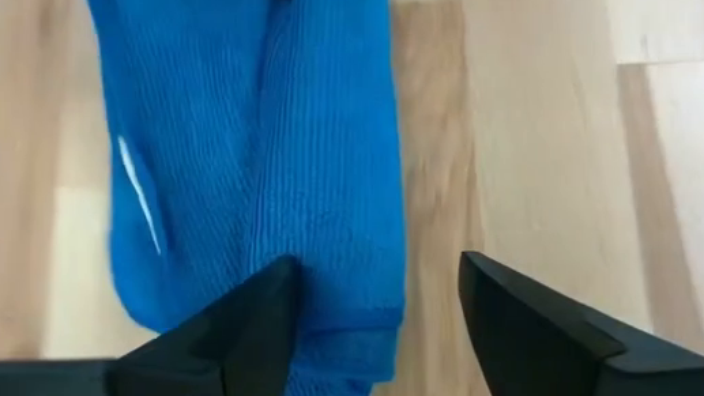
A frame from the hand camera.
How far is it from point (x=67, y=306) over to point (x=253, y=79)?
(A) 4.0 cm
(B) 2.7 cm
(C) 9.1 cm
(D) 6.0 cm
C

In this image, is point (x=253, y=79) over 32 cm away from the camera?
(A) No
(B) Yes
A

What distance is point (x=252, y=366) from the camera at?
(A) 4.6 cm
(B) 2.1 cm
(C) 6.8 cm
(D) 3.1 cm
C

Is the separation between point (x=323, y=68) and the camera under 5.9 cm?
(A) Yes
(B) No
B

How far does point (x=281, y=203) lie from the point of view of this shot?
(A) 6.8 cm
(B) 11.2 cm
B

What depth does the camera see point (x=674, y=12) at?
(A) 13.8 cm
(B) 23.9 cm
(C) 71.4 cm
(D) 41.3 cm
A

